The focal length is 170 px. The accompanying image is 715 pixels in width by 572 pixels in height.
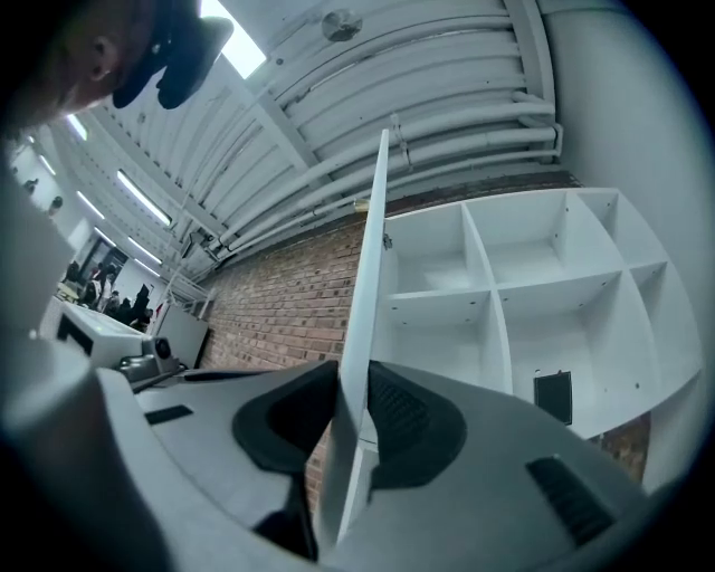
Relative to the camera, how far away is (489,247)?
575 millimetres

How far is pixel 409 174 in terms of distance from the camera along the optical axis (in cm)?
98.3

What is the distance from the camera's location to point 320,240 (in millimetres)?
1353

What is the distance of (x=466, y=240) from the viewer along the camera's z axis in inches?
20.14

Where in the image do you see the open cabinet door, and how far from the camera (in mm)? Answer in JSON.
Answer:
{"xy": [363, 301], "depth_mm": 110}

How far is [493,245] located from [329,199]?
121.5 cm

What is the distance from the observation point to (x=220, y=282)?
2275 mm

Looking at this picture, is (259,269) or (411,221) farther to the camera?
(259,269)

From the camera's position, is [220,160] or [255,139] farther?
[220,160]

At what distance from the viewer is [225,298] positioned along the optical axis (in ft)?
5.952

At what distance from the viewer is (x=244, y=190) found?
5.378 feet

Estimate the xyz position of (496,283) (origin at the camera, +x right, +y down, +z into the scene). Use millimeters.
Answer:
(501, 3, 504)

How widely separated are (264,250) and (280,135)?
129.4 centimetres

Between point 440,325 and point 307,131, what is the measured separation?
1.644 metres

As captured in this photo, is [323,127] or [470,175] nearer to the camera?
[470,175]

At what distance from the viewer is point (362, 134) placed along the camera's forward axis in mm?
1083

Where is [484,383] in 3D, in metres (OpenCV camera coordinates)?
(0.344, 0.274, 0.351)

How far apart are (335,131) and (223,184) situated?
1535 millimetres
